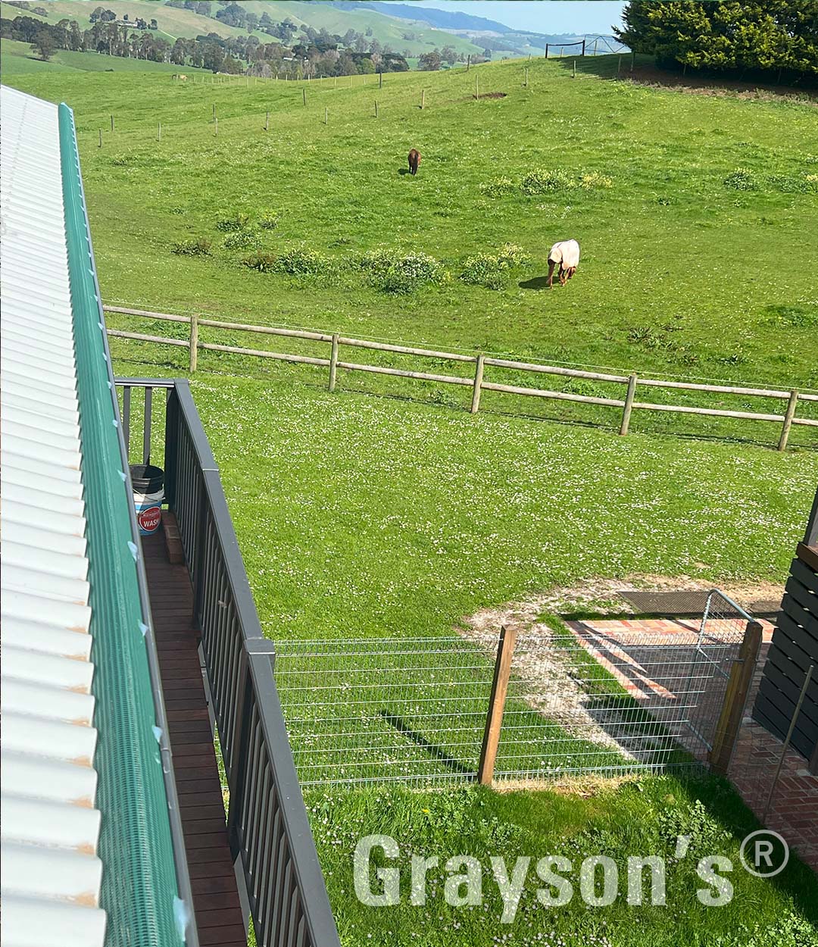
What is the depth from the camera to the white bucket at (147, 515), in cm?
832.0
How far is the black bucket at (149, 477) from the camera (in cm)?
834.4
